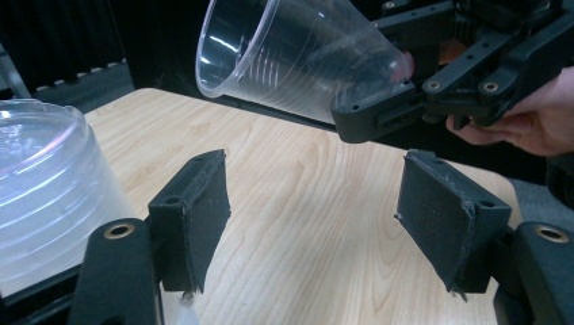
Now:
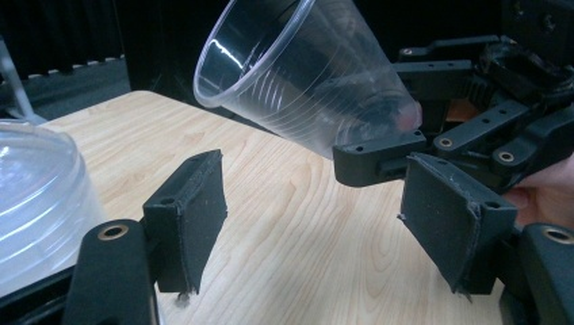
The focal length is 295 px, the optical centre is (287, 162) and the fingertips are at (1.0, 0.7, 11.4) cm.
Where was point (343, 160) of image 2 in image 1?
[342, 119]
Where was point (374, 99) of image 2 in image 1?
[364, 59]
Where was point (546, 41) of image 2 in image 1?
out of view
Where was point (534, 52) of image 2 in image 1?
out of view
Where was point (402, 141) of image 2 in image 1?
[393, 93]
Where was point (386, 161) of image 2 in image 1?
[382, 114]
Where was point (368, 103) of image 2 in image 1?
[360, 64]
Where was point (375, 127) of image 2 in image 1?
[370, 85]
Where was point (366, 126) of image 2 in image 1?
[361, 85]
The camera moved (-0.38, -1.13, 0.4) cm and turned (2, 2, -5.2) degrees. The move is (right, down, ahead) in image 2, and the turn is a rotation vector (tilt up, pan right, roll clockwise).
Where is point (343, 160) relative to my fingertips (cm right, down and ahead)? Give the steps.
Same point in image 1: (342, 119)
Lens distortion: small
Without the rotation = (342, 119) rotated by (-2, -2, 5.2) degrees = (334, 134)
Parallax in y = 134 - 160 = -26 px
Pixels from centre = 134 - 162 = -28 px
Depth = (focal length * move down - pixels from centre * move ahead) / parallax = (295 * (-1.13) - (-28) * 0.4) / (-26) = (-333.35 - (-11.2)) / (-26) = -322.15 / (-26) = 12.4 cm
Right of the camera = (x - centre x) * depth / focal length = (343 - 287) * 12.4 / 295 = 2.4 cm
Down from the camera = (y - centre y) * depth / focal length = (160 - 162) * 12.4 / 295 = -0.1 cm
Offset = (right, down, depth) - fingertips = (2.4, -0.1, 12.4) - (1.0, 0.7, 11.4) = (1.4, -0.8, 1.0) cm
Between the fingers? maybe
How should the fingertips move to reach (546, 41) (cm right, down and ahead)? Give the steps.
Same point in image 1: out of view, so can't triangulate
Estimated depth ~ 13.6 cm
Right of the camera ~ 12.1 cm
Down from the camera ~ -5.7 cm
Offset = (right, down, depth) - fingertips = (12.1, -5.7, 13.6) - (1.0, 0.7, 11.4) = (11.1, -6.4, 2.2) cm
Between the fingers? no
